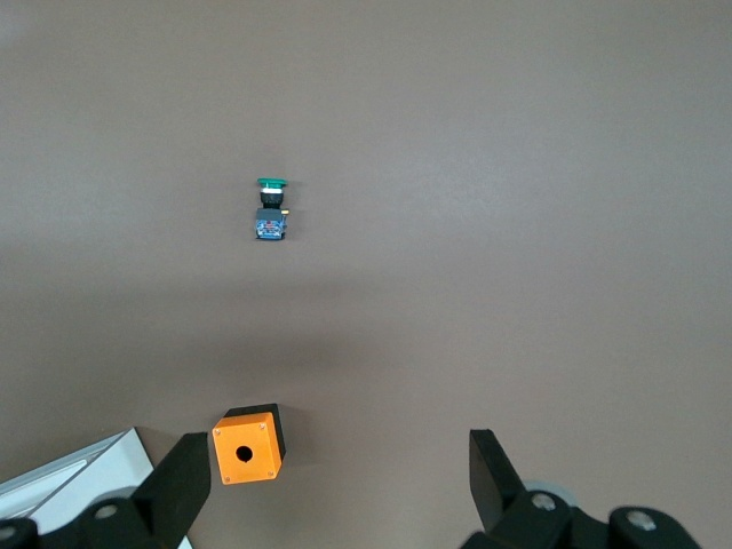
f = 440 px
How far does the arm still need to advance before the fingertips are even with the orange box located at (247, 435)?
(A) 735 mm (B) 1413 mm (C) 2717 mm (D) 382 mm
(D)
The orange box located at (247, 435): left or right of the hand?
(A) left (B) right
(A)
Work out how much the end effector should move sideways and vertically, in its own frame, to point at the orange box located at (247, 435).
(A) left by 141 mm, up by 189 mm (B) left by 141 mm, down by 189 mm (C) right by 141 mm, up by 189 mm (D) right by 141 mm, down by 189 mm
(B)
